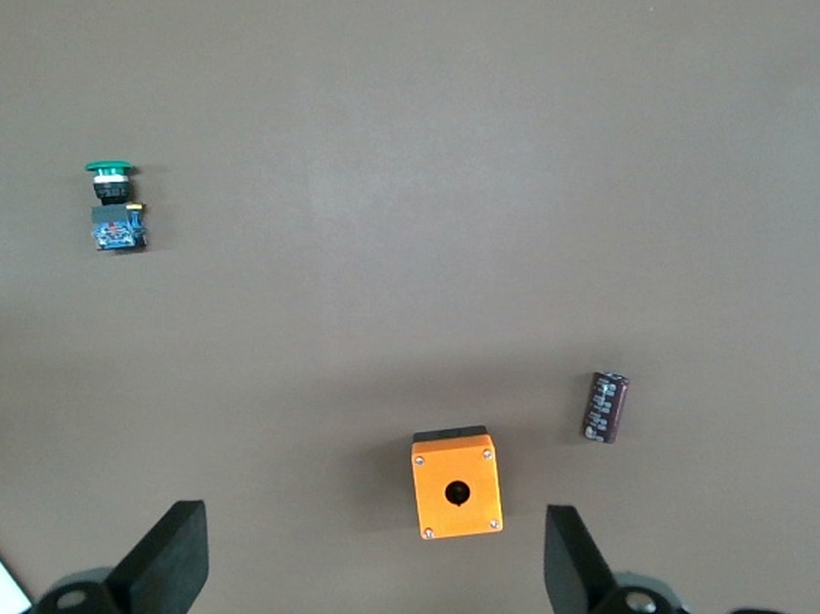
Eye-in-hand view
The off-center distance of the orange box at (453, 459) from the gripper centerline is 4.3 centimetres to the right.
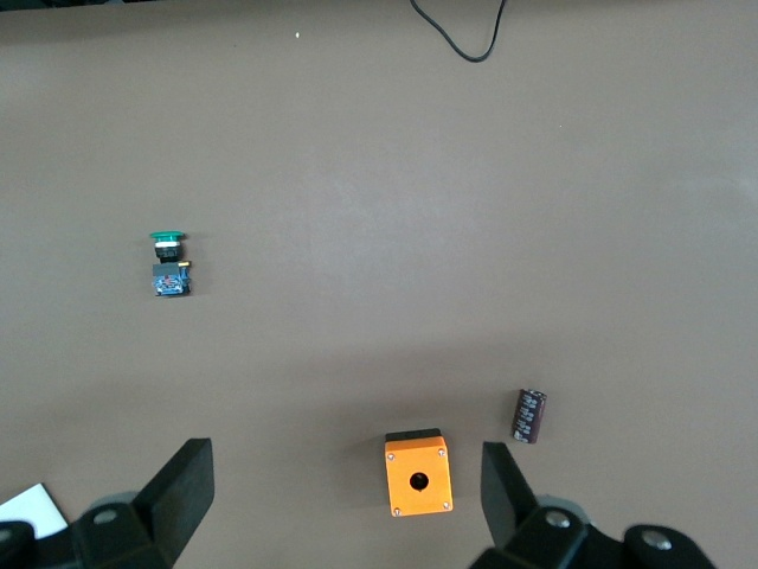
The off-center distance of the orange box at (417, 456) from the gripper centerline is 5.5 centimetres to the right.
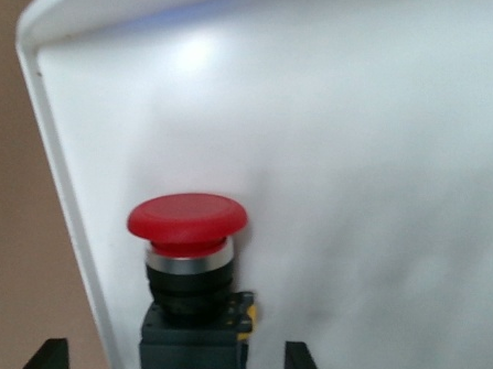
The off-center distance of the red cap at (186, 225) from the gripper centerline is 0.2 centimetres to the right.
